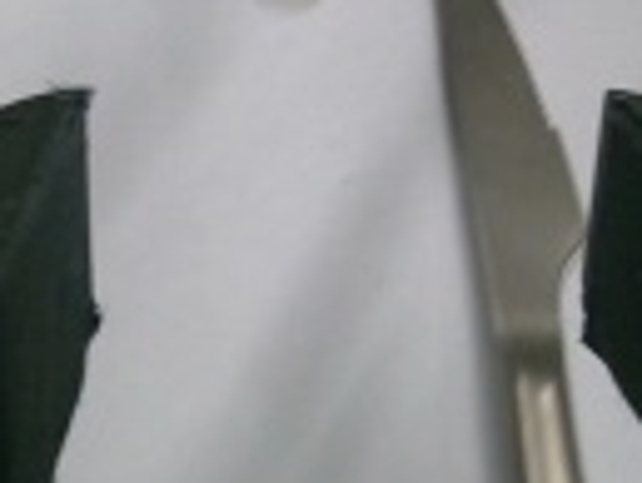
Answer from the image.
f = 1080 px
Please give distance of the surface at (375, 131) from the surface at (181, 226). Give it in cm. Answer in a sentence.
My estimate is 4.4 cm.
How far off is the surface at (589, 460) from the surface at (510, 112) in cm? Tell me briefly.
7.1 cm
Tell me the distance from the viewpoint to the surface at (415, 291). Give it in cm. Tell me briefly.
Roughly 19.0 cm from the viewpoint.
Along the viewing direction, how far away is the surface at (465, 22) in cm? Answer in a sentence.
Its depth is about 22.9 cm.
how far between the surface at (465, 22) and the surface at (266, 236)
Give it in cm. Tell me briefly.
Roughly 7.2 cm in a straight line.
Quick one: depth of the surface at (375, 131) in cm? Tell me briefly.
Estimated at 20.9 cm.
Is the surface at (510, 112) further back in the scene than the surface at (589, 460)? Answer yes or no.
yes
